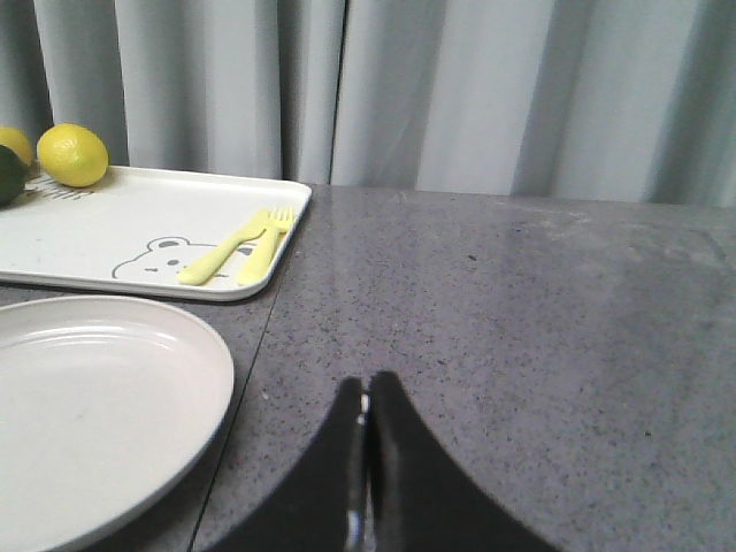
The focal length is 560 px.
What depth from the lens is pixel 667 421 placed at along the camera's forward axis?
34.0 cm

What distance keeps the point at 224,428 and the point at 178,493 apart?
0.154 ft

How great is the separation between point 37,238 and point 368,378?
34.2cm

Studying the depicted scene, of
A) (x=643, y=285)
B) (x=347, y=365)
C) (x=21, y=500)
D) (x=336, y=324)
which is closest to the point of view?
(x=21, y=500)

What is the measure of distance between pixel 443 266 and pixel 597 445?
22.7cm

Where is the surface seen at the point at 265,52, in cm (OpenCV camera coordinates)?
(-11.2, -23.7, 64.2)

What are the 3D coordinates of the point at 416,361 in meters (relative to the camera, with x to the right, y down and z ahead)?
(0.035, 0.066, 0.378)

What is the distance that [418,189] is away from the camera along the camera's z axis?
74.3cm

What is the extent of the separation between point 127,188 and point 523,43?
471 mm

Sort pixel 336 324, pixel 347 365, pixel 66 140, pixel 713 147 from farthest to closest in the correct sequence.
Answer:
pixel 713 147 > pixel 66 140 > pixel 336 324 > pixel 347 365

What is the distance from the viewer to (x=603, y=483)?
29.3 cm

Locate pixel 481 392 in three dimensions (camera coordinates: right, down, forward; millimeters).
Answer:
(72, 81, 353)

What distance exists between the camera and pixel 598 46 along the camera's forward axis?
666 mm

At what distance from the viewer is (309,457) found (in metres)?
0.08

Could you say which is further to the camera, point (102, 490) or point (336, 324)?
point (336, 324)

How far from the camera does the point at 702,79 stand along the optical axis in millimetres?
672

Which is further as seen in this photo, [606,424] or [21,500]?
[606,424]

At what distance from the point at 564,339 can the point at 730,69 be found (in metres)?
0.47

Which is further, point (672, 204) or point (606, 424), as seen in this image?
point (672, 204)

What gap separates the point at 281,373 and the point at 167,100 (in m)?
0.46

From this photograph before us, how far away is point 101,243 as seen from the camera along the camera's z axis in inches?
19.88

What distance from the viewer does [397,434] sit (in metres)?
0.09

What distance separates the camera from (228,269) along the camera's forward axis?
47.1cm
